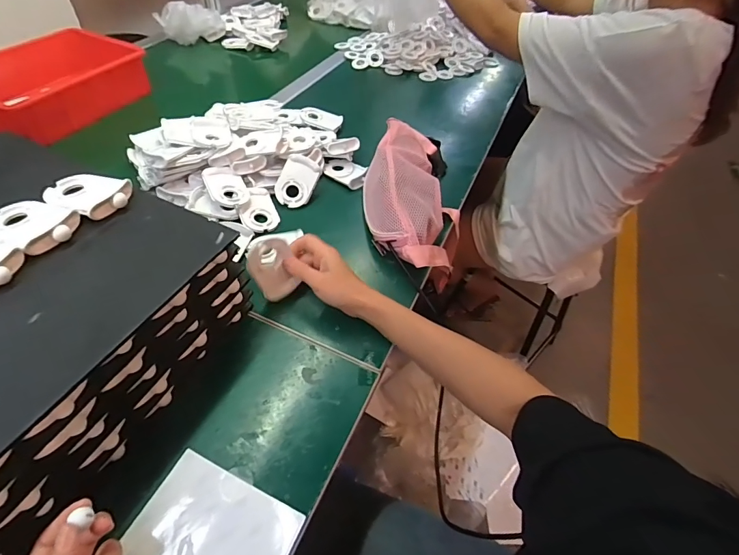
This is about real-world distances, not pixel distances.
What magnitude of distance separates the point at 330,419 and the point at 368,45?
1.06 metres

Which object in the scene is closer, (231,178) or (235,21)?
(231,178)

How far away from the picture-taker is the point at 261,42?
3.456 ft

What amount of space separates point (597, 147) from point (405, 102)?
1.721ft

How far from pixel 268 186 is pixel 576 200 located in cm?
65.5

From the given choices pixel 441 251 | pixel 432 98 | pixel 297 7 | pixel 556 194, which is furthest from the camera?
pixel 297 7

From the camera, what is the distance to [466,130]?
3.135ft

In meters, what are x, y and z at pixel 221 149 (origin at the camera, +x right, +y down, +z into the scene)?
(-0.238, -0.206, 0.636)

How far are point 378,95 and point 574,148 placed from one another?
1.778 ft

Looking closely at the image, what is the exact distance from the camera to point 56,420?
295mm

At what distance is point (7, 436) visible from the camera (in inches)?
10.49

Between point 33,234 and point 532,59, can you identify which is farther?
point 532,59

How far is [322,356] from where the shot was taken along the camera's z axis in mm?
480

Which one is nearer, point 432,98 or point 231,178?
point 231,178

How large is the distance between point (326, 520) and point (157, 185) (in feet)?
1.85

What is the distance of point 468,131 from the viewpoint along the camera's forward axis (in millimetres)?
941

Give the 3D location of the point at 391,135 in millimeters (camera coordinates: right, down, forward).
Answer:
(39, -246, 687)

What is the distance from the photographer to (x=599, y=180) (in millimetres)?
816

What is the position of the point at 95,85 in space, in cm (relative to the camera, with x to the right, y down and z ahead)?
(-51.9, -36.5, 75.1)

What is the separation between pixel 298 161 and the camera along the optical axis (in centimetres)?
65.4

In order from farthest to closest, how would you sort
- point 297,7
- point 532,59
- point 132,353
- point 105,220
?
point 297,7 → point 532,59 → point 105,220 → point 132,353

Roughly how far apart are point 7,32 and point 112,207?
115.1 centimetres

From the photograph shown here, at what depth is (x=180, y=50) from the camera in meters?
1.06
